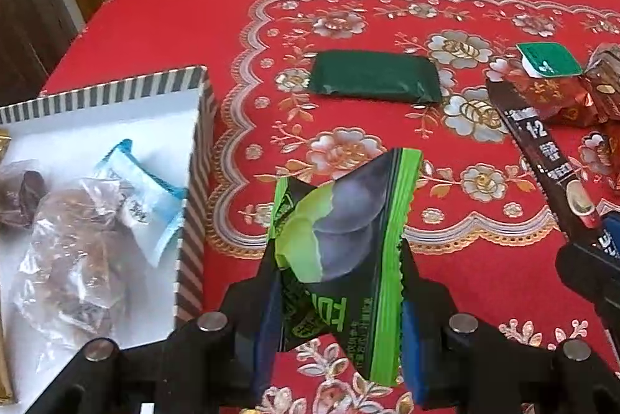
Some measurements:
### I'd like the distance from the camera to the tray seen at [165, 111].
About 257 millimeters.

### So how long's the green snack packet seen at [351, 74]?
About 95 millimeters.

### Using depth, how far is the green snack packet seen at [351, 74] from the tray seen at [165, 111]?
About 139 millimeters.

